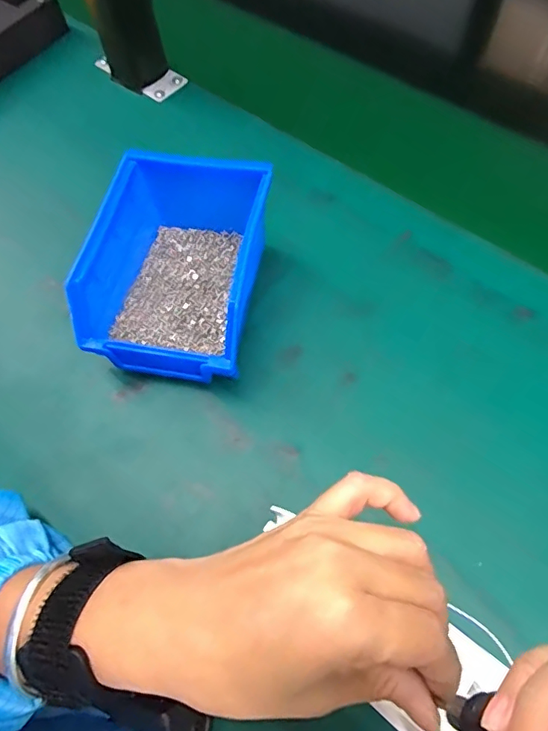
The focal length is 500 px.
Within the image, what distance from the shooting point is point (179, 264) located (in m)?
0.383

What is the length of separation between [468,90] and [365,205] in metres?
1.058

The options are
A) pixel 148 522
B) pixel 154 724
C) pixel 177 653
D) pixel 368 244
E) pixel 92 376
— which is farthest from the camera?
pixel 368 244

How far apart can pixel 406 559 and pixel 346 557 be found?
0.103 feet

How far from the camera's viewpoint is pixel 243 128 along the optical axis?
1.520ft

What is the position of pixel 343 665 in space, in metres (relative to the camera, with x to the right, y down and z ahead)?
(0.023, 0.097, 0.162)

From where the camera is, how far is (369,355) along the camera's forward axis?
13.99 inches

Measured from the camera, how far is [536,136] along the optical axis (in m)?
1.256

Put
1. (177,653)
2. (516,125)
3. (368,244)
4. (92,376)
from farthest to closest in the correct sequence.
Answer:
(516,125) > (368,244) > (92,376) > (177,653)

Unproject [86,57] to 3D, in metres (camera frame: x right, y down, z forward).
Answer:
(-0.198, -0.325, 0.530)

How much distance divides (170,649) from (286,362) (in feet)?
0.677

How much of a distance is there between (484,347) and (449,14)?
1.531 meters

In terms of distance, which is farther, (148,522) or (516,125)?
(516,125)

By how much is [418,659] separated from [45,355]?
0.310 m

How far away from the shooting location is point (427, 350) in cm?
35.6

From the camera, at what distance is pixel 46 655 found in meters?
0.192

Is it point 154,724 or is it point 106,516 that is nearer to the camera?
point 154,724

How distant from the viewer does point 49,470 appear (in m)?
0.335

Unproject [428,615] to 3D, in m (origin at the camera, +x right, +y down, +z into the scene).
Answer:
(0.055, 0.089, 0.178)

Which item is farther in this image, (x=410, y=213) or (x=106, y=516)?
(x=410, y=213)

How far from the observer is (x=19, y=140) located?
0.469 m

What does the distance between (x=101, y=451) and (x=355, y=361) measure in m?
0.184

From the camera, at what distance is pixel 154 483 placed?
32.4 cm
